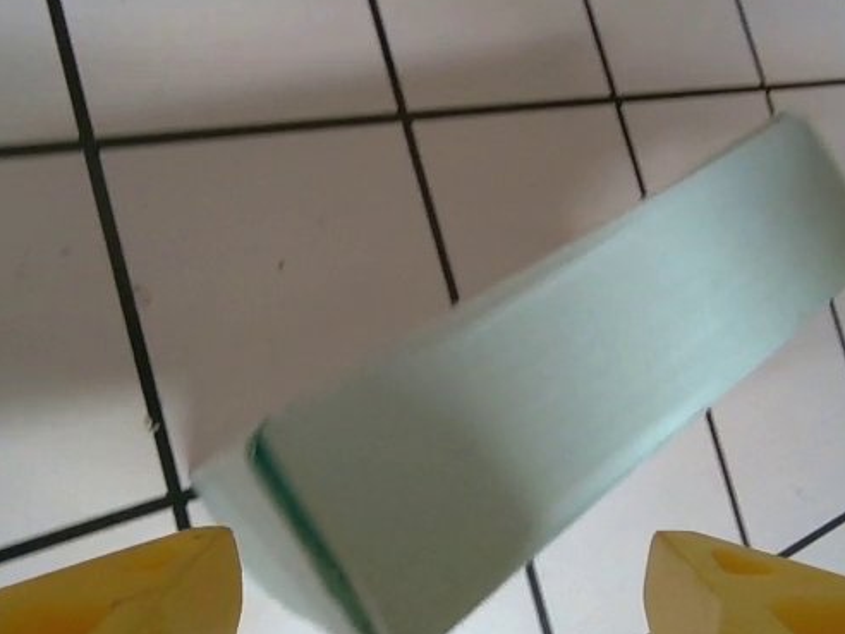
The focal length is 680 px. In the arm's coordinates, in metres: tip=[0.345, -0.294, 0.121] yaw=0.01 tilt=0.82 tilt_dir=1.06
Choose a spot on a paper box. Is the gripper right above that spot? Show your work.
Paper box: pixel (574, 378)
Spot straight below the gripper: (424, 557)
Gap right in the picture ≈ 0.027 m
Gap up in the picture ≈ 0.028 m
Picture right, in the arm's axes = (cos(yaw), sin(yaw)) = (cos(0.01), sin(0.01)) = (1.000, 0.010)
Picture up, in the arm's axes = (-sin(yaw), cos(yaw)) = (-0.010, 1.000)
Move = gap right · picture right + gap up · picture up = 0.027 · (1.000, 0.010) + 0.028 · (-0.010, 1.000) = (0.027, 0.028) m
New position = tip + move = (0.345, -0.294) + (0.027, 0.028) = (0.372, -0.266) m
Length of the move = √(0.027² + 0.028²) = 0.039 m
Lined up (within 0.02 m)? 0.039 ≥ 0.02, so no
